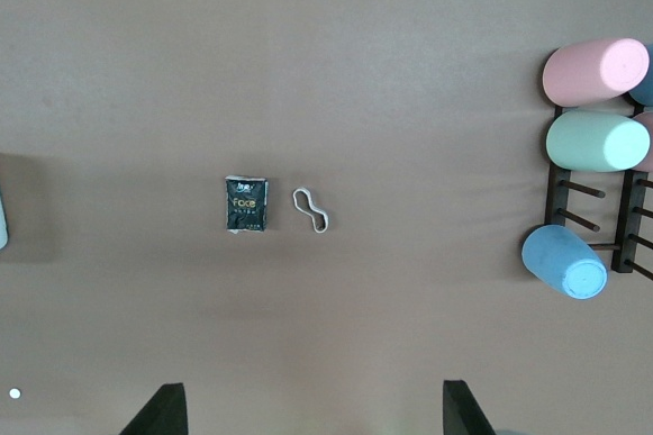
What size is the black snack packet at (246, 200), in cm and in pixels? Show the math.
Actual span ≈ 7.1 cm
Opposite edges: (246, 178), (246, 229)
Span in the image = 229 - 178 = 51 px
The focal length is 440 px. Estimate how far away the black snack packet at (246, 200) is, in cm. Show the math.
Distance = focal length · actual span / span in the image = 440 · 7.1 / 51 = 61.3 cm
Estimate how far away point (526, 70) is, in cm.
55.9
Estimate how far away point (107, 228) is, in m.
0.631
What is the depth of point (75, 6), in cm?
54.8
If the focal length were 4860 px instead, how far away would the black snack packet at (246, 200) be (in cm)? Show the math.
Distance = focal length · actual span / span in the image = 4860 · 7.1 / 51 = 676.6 cm
